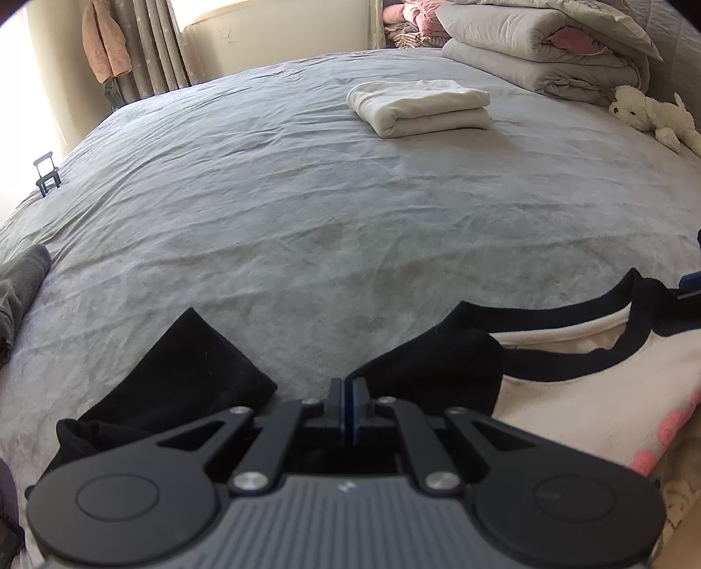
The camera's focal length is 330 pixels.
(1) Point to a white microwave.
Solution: white microwave not visible
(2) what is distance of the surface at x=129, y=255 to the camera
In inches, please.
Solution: ~10.8in
